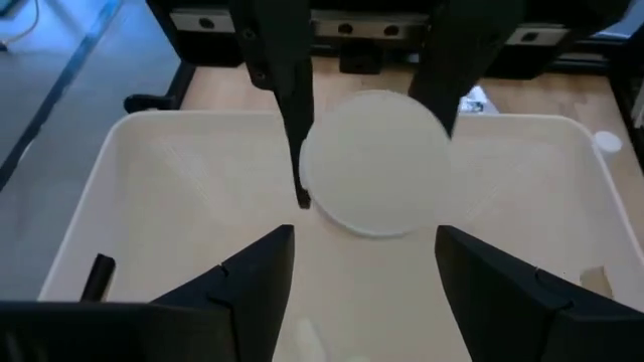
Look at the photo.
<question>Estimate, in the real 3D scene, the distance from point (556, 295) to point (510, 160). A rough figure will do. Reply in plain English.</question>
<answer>Taking depth into account, point (556, 295) and point (510, 160) are 0.27 m apart.</answer>
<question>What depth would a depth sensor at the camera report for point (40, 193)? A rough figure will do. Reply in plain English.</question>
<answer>The depth of point (40, 193) is 1.35 m.</answer>
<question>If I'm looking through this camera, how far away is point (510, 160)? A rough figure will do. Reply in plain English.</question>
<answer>The camera sees point (510, 160) at a depth of 0.29 m.</answer>
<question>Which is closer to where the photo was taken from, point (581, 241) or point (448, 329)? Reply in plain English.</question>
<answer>Of point (448, 329) and point (581, 241), the one nearer the lens is point (581, 241).</answer>
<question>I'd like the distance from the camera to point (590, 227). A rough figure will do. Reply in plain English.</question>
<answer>The camera is separated from point (590, 227) by 0.25 m.</answer>
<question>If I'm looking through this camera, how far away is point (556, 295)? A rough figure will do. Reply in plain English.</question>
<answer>Seen from the camera, point (556, 295) lies at a depth of 0.06 m.</answer>
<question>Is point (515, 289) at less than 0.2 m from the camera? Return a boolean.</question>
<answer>True</answer>
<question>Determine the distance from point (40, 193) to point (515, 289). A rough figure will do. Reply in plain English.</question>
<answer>From point (40, 193) to point (515, 289) it is 1.77 m.</answer>
